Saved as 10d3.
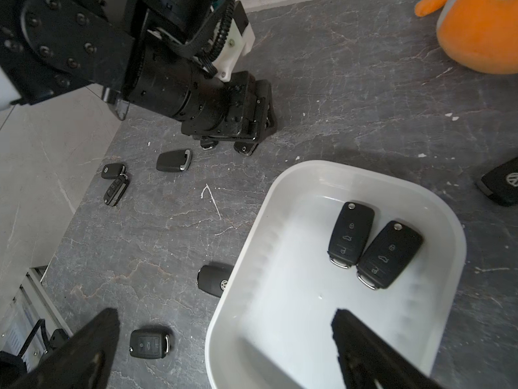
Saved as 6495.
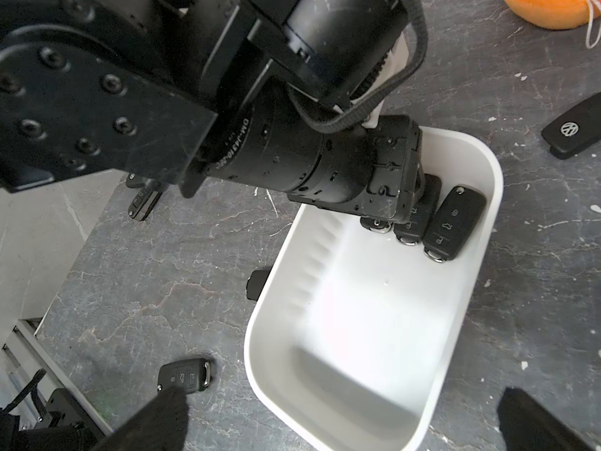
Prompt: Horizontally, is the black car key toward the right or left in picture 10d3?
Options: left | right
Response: right

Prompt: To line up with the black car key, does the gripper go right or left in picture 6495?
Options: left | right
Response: right

